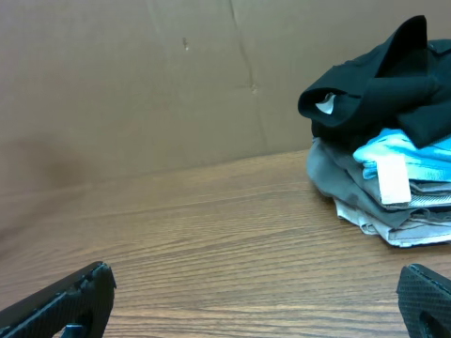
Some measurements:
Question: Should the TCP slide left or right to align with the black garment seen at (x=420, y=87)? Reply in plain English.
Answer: Right, I think.

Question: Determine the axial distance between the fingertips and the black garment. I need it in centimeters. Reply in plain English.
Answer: Roughly 25.0 cm ahead of the tips.

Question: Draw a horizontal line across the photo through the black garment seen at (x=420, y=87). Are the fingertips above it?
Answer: No.

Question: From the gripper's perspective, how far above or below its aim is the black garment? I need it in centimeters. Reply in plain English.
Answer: Should be 1.6 cm up.

